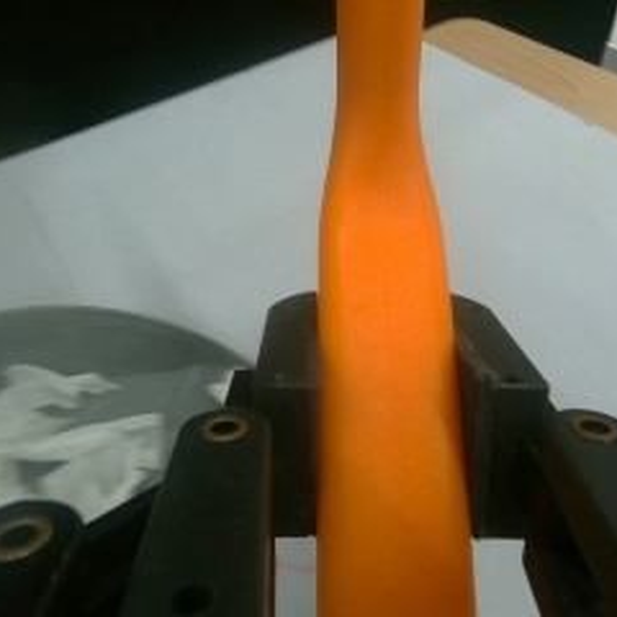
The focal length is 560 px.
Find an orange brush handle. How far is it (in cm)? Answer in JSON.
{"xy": [397, 572], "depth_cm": 7.4}
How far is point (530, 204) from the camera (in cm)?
28.5
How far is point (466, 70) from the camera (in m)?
0.38
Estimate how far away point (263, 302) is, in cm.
25.2
